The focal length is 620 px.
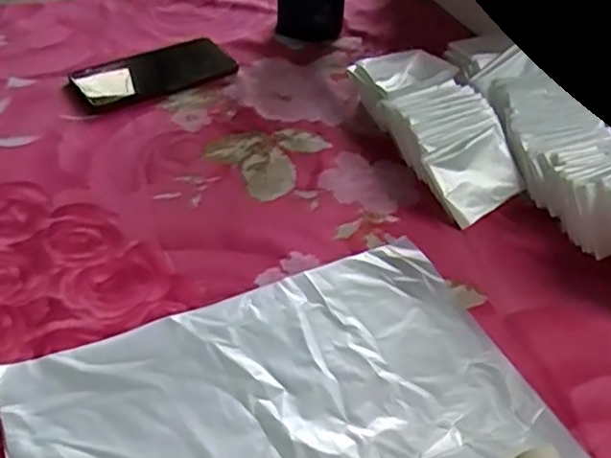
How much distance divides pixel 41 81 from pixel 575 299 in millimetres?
524

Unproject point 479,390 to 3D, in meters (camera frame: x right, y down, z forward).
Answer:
(0.112, 0.104, 0.403)

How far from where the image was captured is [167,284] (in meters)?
0.456

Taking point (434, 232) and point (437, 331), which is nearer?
point (437, 331)

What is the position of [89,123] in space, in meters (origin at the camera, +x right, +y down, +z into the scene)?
(-0.200, -0.098, 0.580)

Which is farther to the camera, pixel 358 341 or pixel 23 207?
pixel 23 207

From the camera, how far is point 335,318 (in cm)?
43.8

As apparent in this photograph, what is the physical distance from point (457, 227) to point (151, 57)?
1.189 ft

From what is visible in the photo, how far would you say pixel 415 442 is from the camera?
1.235 ft

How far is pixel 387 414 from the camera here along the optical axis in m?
0.388

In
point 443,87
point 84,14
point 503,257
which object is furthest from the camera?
point 84,14

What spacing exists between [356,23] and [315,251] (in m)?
0.353

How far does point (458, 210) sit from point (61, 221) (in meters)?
0.318

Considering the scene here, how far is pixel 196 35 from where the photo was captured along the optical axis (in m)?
0.681

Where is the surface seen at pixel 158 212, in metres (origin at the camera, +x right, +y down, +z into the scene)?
(-0.120, -0.014, 0.509)

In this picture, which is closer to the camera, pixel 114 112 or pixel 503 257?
pixel 503 257

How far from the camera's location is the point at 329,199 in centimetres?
53.3

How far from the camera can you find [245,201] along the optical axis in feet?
1.720

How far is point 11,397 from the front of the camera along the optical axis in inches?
15.00

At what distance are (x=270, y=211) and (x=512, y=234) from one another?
200 millimetres

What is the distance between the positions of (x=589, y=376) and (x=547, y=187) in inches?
6.81

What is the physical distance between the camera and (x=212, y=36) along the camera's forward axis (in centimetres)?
68.3

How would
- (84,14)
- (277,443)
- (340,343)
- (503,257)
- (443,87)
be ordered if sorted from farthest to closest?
1. (84,14)
2. (443,87)
3. (503,257)
4. (340,343)
5. (277,443)
